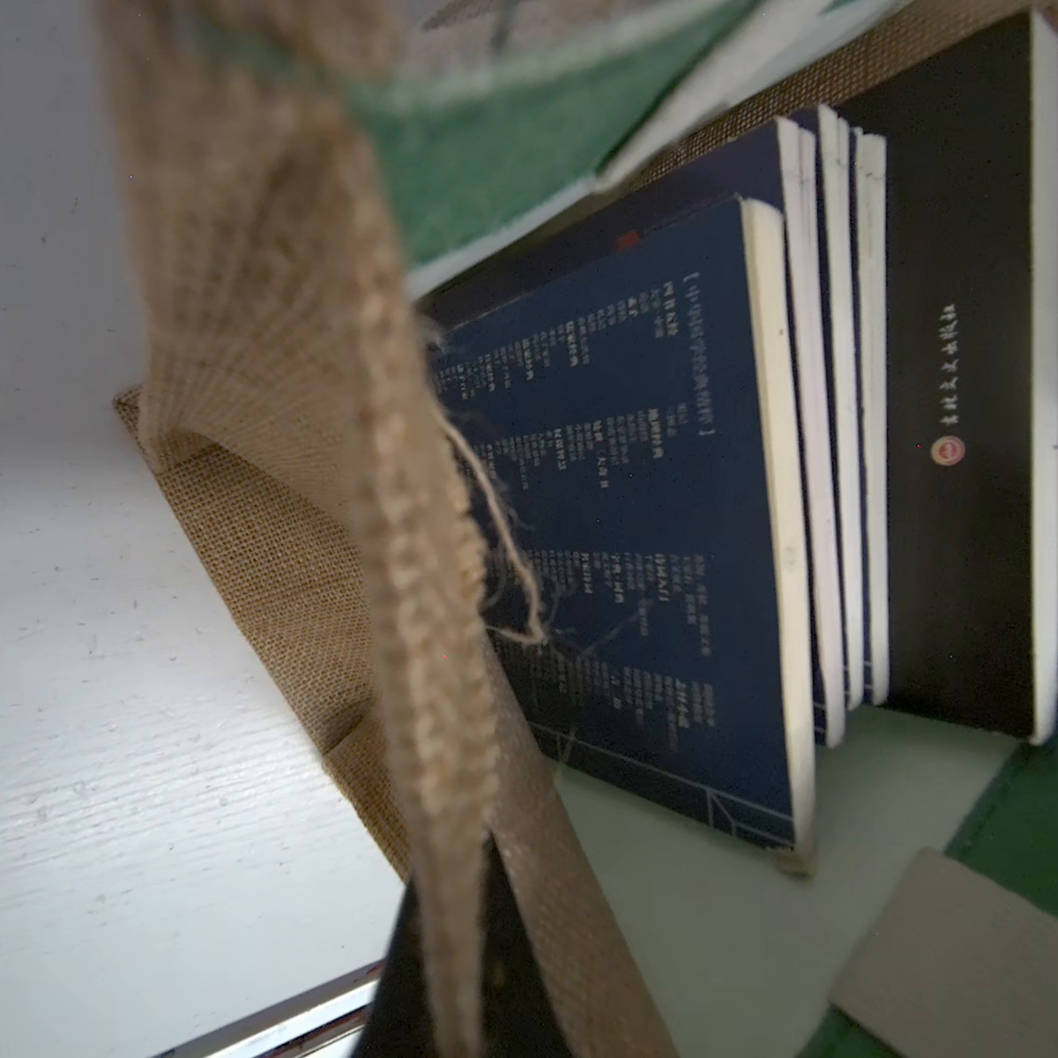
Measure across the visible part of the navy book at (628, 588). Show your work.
True span ≈ 15.2 cm
Opposite edges: (604, 255), (644, 796)
Span in the image = √((644 − 604)² + (796 − 255)²) = 542 px
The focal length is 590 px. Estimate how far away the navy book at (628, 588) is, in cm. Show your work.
Distance = focal length × true span ÷ span in the image = 590 × 15.2 ÷ 542 = 16.5 cm
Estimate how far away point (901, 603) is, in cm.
17.0
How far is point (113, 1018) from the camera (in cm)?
23.1
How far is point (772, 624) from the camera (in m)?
0.147
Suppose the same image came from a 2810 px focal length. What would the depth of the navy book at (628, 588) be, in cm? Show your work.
Distance = focal length × true span ÷ span in the image = 2810 × 15.2 ÷ 542 = 78.8 cm
